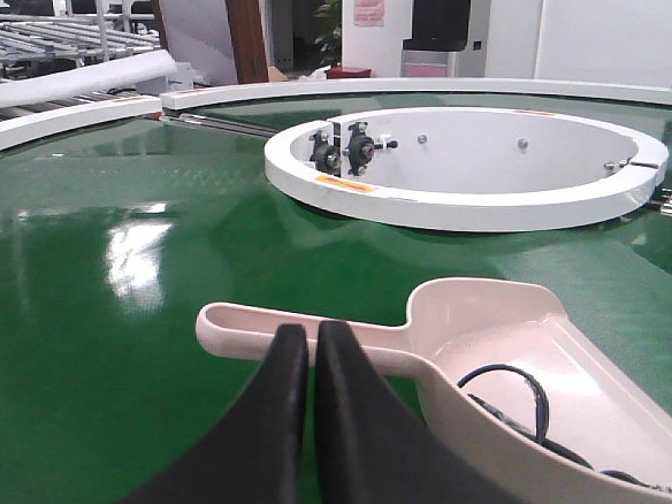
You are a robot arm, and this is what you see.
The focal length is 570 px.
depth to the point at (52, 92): 159cm
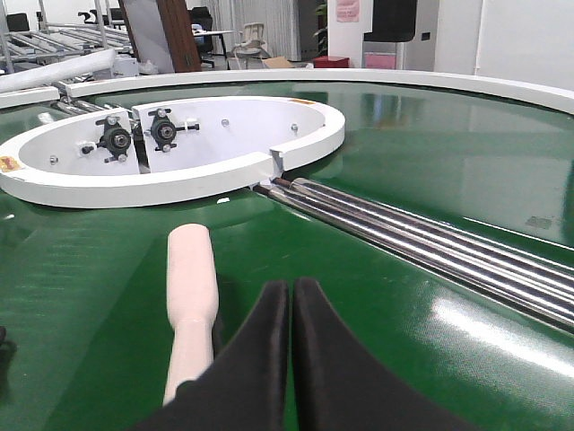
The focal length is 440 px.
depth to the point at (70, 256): 50cm
